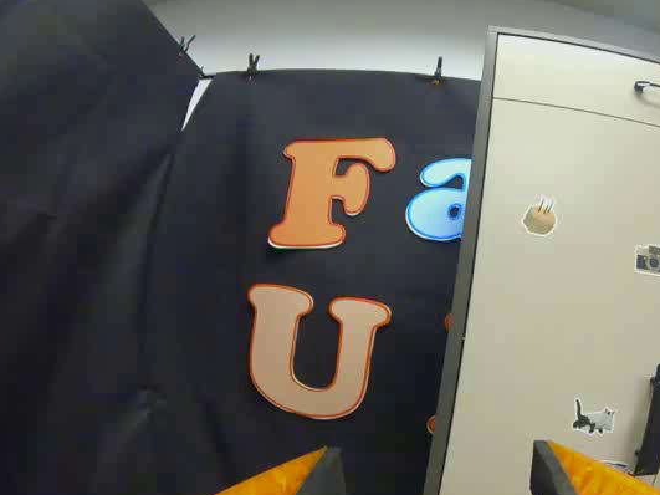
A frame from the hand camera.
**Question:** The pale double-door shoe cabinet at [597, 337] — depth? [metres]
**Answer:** around 0.339 m

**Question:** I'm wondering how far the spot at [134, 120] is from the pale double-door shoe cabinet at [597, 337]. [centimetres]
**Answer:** around 107.2 cm

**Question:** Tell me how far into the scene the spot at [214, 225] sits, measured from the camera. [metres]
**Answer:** around 1.022 m

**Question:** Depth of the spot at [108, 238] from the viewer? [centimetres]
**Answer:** around 84.1 cm

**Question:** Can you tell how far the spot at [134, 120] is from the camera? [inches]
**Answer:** around 34.8 in

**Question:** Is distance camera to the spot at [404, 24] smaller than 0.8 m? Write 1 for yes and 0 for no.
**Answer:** 0

